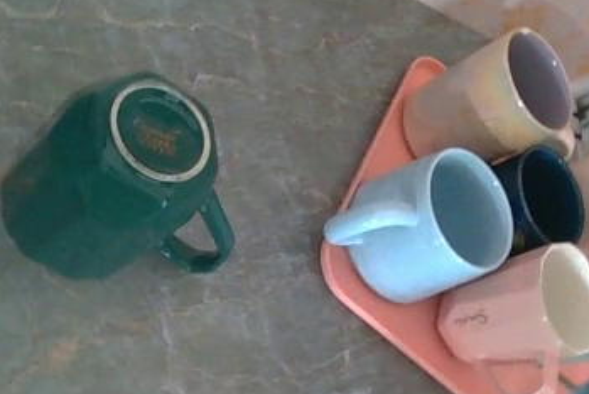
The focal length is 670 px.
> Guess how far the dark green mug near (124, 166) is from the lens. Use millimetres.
I'd say 281 millimetres.
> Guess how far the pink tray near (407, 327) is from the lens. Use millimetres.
I'd say 521 millimetres.
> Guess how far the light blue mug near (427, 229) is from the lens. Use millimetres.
I'd say 441 millimetres.
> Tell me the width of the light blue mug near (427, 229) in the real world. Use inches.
4.8 inches or so.
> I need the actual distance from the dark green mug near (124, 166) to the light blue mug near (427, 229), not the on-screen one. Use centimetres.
It comes to 21.5 centimetres.
